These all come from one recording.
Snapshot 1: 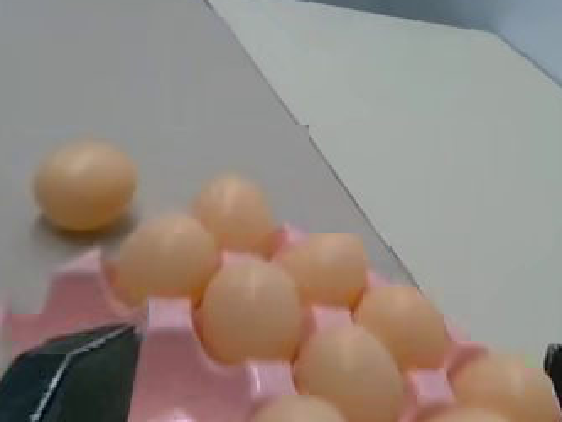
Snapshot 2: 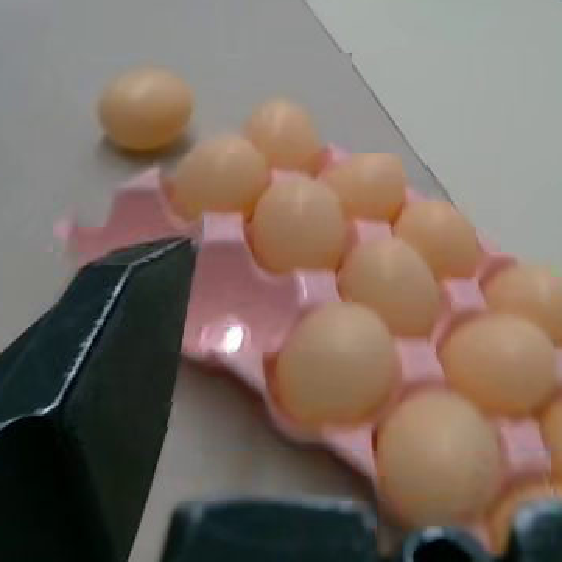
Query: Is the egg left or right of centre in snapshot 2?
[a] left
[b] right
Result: [a] left
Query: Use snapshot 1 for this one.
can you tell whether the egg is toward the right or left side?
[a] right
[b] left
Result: [b] left
